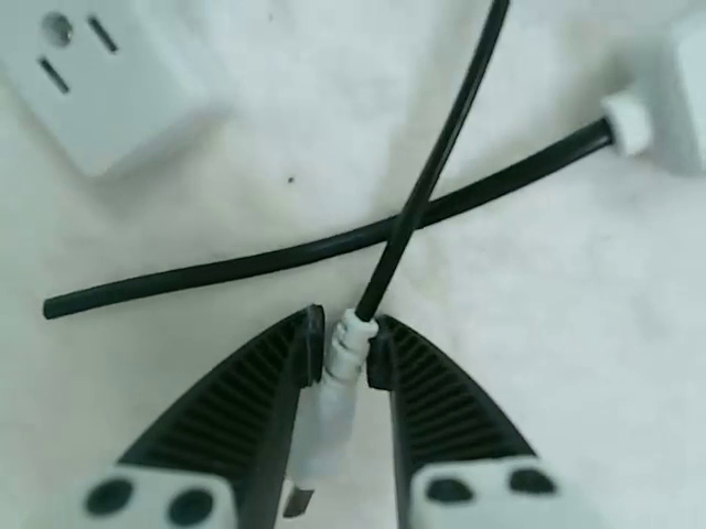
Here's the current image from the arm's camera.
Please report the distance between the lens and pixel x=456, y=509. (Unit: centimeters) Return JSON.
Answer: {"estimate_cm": 7.1}
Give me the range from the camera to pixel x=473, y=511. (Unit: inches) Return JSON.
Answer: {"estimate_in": 2.8}
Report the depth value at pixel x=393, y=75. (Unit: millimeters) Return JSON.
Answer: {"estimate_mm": 95}
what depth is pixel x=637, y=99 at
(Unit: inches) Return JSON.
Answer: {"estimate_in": 3.6}
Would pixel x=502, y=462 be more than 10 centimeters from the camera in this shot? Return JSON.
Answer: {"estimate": false}
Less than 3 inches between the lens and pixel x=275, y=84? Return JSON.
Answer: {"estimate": false}
